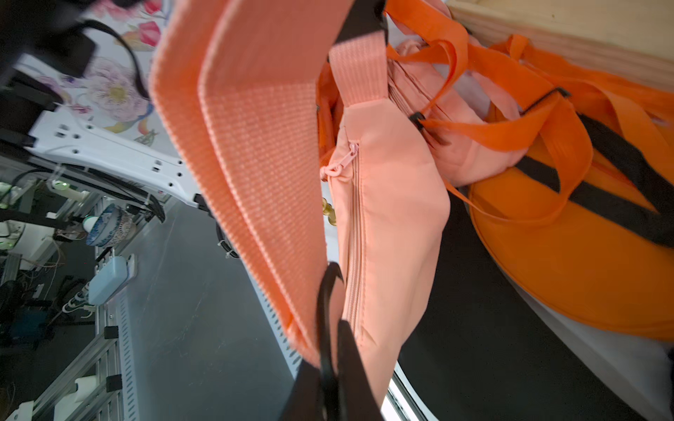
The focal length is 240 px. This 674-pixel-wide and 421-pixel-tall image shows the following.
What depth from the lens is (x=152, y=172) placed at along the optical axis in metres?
0.331

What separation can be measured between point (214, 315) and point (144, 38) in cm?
54.5

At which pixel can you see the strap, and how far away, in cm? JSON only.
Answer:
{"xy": [248, 146], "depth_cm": 6.2}

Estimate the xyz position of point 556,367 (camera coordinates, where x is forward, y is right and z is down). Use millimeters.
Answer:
(240, 232, 157)

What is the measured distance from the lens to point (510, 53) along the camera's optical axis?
34.2 cm

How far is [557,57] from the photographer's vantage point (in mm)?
339

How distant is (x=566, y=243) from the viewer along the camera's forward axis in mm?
251

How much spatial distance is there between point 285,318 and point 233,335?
1.448 ft

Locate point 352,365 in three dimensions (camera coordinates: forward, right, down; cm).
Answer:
(7.1, 0.7, 4.6)

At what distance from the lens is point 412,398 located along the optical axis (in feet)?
0.954

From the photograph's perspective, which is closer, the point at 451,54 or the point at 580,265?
the point at 580,265

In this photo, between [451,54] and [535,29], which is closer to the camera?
[451,54]

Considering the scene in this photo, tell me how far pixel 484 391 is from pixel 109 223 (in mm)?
852

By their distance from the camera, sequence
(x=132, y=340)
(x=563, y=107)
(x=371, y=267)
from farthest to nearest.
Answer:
1. (x=132, y=340)
2. (x=563, y=107)
3. (x=371, y=267)

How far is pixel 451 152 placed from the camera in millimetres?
301

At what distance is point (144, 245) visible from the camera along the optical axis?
652 mm

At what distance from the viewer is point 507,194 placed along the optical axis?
0.986ft

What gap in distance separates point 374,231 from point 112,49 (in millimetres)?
614
